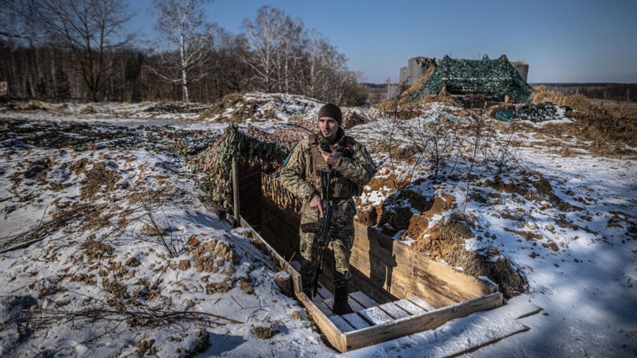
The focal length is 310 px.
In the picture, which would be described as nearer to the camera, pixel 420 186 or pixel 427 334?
pixel 427 334

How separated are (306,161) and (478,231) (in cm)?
226

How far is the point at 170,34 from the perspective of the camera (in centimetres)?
2150

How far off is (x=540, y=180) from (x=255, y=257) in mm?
4277

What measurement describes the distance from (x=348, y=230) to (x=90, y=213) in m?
3.44

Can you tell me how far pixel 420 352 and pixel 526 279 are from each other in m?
1.62

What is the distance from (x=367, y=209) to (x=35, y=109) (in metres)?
15.6

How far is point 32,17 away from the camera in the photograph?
17.2m

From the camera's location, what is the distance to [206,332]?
2.38 meters

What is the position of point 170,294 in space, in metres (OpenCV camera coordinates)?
(-1.31, 1.02, 2.71)

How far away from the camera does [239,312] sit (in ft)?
8.86

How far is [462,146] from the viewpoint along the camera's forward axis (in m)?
6.41

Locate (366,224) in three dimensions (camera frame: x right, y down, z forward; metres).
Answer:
(0.74, 0.70, 4.77)

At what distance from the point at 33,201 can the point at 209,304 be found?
3.91m

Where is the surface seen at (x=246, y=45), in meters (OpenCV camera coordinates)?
(-6.98, -12.96, 29.94)

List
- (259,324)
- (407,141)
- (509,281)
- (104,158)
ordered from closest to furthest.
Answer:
(259,324), (509,281), (104,158), (407,141)

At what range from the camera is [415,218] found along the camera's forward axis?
4.28 meters

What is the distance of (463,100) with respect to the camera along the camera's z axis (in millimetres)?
12250

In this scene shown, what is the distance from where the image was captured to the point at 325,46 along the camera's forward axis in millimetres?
29109

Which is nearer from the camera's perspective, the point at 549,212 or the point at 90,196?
the point at 549,212

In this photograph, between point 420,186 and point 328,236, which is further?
point 420,186

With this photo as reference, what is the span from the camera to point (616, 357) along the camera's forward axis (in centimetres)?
211

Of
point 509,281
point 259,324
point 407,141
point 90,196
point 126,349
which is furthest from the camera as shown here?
point 407,141
